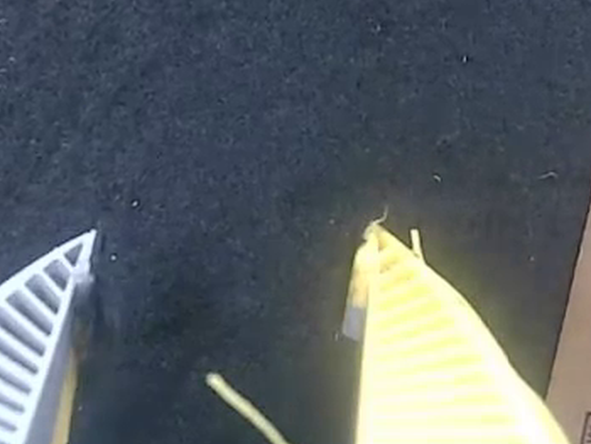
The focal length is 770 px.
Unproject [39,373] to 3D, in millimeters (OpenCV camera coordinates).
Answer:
(-34, 20, 101)

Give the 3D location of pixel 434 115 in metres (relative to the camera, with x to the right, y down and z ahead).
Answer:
(0.034, -0.027, 0.197)

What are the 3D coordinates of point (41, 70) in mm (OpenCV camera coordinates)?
(-58, -34, 168)

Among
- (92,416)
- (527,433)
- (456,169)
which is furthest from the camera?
(456,169)

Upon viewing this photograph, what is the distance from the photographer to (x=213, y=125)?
17.7cm

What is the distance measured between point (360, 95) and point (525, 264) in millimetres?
55

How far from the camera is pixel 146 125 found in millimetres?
172

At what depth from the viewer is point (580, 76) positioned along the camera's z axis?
0.214 meters

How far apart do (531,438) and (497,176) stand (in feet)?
0.369

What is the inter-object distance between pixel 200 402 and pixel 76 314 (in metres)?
0.049

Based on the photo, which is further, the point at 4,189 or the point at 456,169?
the point at 456,169

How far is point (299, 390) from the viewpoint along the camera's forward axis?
0.547ft

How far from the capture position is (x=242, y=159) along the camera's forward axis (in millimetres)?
177

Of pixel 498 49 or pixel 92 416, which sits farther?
pixel 498 49

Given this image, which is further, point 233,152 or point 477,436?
point 233,152

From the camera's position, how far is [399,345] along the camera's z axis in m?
0.110

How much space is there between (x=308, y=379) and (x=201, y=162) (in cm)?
5.2

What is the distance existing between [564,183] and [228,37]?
3.58 inches

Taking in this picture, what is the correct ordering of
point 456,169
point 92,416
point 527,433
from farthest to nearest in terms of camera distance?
point 456,169 → point 92,416 → point 527,433

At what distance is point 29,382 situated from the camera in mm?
99

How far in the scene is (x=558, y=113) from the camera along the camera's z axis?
208 mm

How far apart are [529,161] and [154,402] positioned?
0.361 ft

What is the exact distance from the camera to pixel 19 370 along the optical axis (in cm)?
10.0
